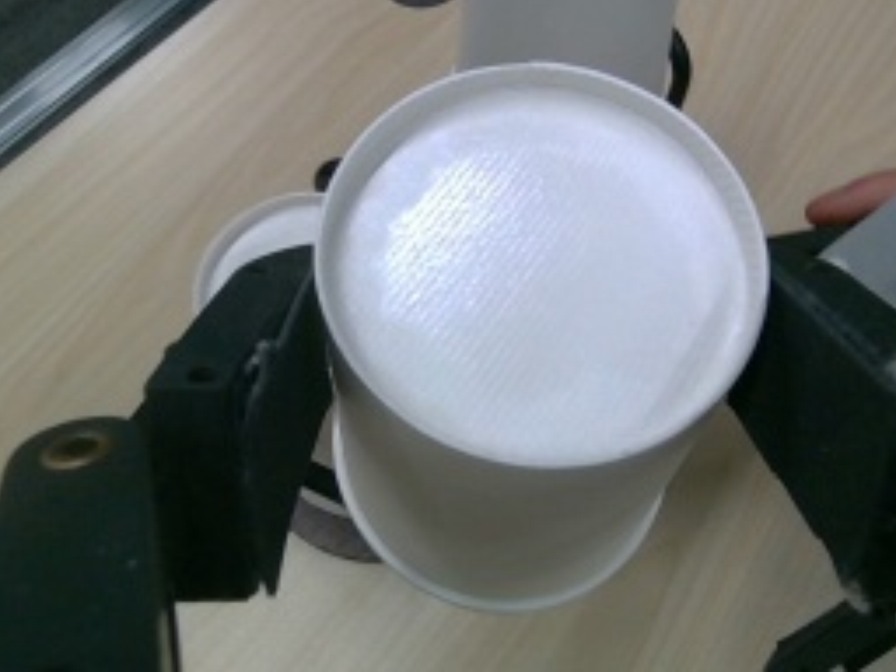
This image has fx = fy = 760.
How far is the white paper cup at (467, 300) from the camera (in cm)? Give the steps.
Physical span ≈ 4.5 cm
Opposite edges: (326, 218), (692, 431)
Span in the image = √((692 - 326)² + (431 - 218)²) = 423 px
Depth = focal length × physical span / span in the image = 760 × 4.5 / 423 = 8.1 cm
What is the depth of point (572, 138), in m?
0.091
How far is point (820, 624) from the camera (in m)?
0.216
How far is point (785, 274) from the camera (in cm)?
8.8
